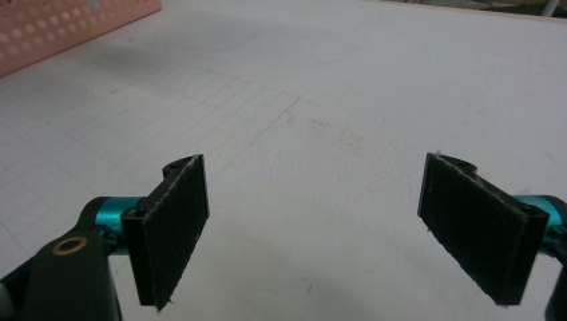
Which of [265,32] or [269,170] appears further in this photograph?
[265,32]

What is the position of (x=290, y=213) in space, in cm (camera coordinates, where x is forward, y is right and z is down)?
(17.6, 0.5, 3.2)

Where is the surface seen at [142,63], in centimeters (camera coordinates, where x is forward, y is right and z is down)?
(34.4, -16.7, -11.5)

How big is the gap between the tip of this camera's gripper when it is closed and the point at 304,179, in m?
0.082

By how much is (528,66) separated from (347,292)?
0.278m

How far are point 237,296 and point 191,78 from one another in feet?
0.772

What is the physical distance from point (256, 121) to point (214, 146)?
42mm

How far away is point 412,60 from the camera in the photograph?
0.955ft

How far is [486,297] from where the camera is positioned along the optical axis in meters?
0.134

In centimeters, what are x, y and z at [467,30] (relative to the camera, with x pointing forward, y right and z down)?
(32.8, 21.0, -14.8)

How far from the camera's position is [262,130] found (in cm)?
23.4

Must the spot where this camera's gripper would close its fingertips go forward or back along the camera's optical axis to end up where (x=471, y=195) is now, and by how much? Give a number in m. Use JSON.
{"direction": "back", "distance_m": 0.037}

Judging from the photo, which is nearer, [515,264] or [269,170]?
[515,264]

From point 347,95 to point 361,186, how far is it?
10.4 centimetres

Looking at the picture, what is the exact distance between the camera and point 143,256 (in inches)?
2.56

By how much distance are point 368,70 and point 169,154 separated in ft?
0.658

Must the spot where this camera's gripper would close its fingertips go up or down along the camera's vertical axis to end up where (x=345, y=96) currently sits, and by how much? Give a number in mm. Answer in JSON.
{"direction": "up", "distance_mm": 62}

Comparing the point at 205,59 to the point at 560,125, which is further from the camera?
the point at 205,59

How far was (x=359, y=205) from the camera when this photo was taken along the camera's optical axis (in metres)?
0.176

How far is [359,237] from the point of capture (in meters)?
0.161

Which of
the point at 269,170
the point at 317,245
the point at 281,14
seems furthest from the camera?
the point at 281,14

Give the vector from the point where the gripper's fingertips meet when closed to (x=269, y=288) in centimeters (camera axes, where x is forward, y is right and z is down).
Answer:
(3.3, -1.6, 5.8)

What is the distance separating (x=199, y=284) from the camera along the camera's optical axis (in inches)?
5.91

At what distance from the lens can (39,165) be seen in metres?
0.229

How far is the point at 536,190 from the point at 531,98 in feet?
0.343

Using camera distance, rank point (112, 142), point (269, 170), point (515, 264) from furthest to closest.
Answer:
point (112, 142) > point (269, 170) > point (515, 264)

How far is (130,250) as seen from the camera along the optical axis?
65 millimetres
